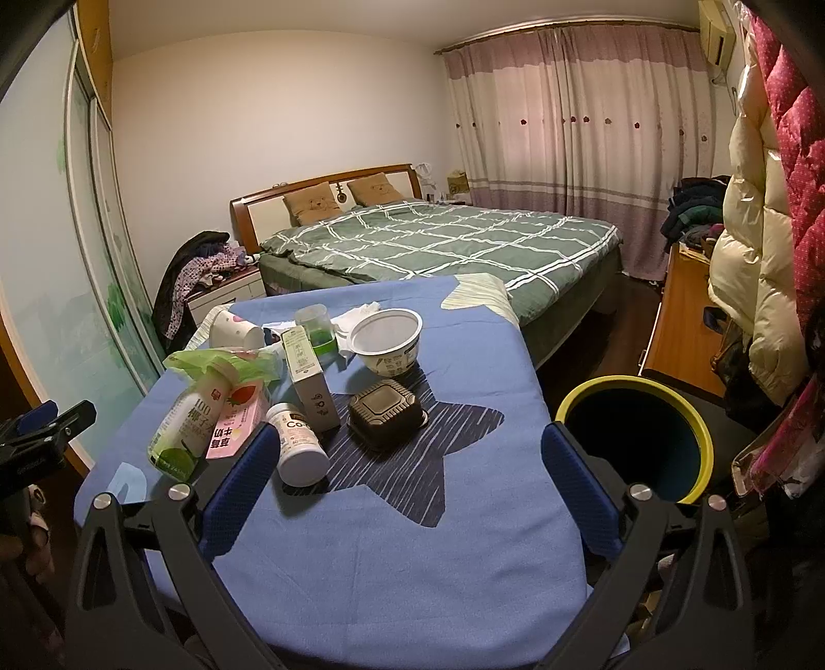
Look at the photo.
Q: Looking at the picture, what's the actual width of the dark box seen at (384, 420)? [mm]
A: That'd be about 74 millimeters.
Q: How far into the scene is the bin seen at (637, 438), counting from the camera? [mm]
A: About 387 millimeters from the camera.
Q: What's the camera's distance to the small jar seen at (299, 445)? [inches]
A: 9.9 inches or so.
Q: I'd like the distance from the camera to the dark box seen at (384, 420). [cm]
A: Maybe 29.2 centimeters.
